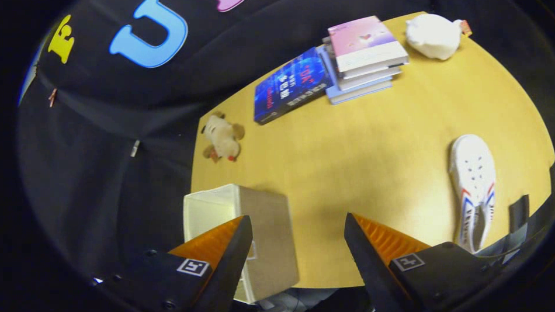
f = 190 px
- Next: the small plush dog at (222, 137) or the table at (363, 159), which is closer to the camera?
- The table is nearer.
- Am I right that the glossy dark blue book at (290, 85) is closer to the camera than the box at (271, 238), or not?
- no
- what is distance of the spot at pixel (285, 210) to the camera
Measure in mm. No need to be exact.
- Its depth is about 421 mm.
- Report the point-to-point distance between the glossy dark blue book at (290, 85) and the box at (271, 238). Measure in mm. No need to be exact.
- approx 445 mm
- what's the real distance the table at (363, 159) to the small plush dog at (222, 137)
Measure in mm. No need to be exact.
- My estimate is 439 mm.
